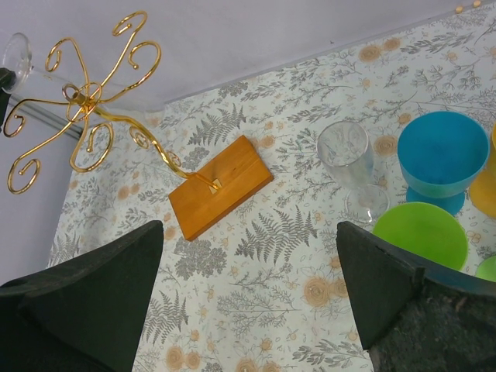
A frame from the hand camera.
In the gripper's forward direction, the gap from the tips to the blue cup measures 19.1 cm.
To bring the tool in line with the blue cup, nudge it right.
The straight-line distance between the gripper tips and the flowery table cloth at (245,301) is 41.2 cm.
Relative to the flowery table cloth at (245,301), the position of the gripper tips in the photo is higher.
